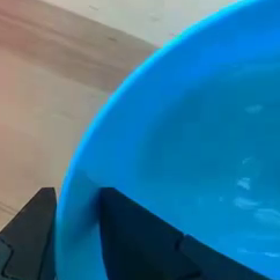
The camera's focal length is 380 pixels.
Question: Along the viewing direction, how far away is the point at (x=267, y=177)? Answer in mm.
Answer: 133mm, roughly.

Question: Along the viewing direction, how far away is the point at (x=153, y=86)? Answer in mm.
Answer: 105mm, roughly.

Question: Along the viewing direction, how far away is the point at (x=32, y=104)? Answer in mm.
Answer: 126mm, roughly.

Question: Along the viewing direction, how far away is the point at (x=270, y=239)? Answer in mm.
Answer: 139mm, roughly.

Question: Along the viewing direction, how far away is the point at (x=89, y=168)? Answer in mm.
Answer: 97mm, roughly.

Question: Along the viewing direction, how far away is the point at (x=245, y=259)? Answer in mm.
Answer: 138mm, roughly.

